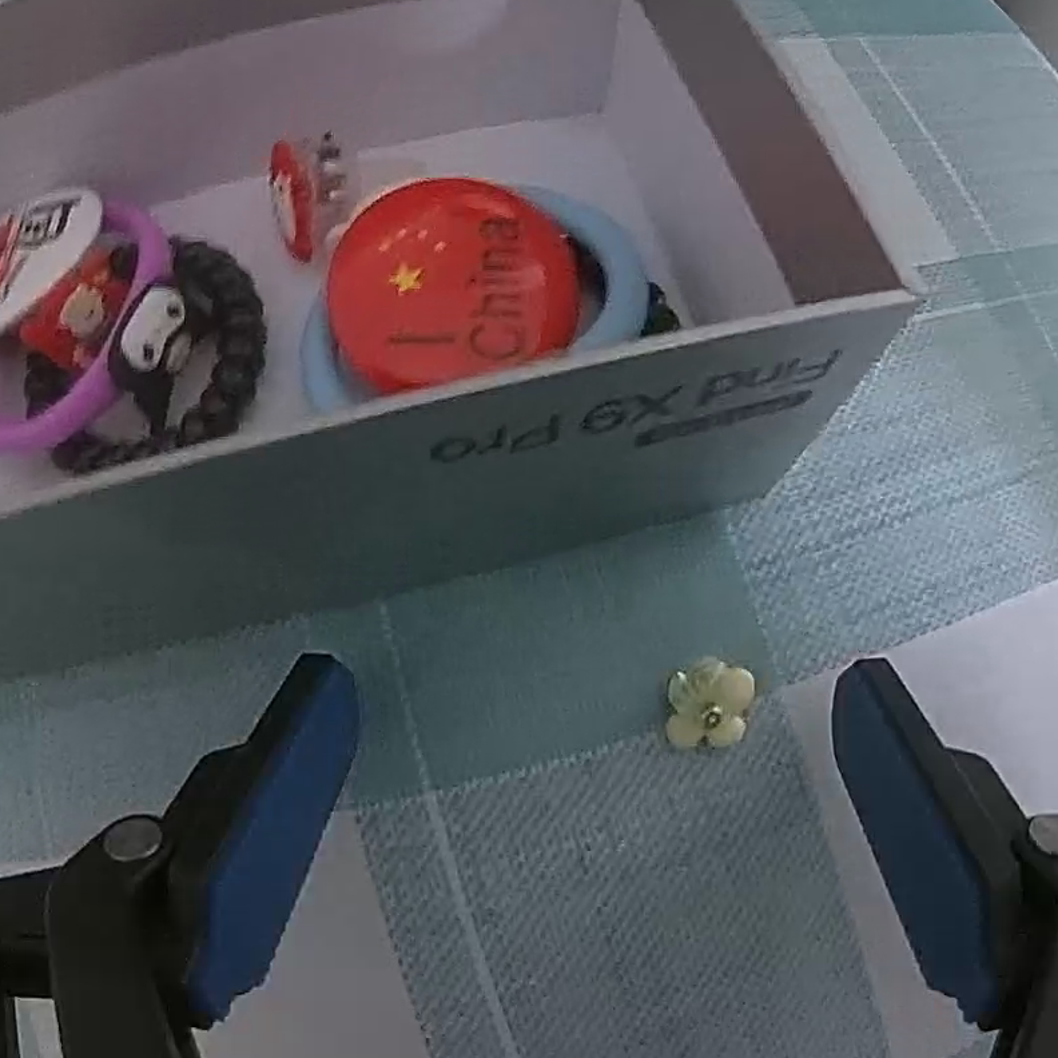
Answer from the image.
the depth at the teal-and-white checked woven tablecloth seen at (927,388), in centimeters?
Around 15.2cm.
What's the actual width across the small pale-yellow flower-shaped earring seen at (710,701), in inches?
Around 0.5in.
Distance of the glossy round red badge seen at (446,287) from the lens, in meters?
Around 0.130m.
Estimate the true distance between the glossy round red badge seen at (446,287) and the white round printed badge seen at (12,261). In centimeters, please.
Around 8.3cm.
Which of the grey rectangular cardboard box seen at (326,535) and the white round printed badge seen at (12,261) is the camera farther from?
The white round printed badge.
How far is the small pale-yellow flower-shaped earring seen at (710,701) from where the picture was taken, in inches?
Around 4.8in.
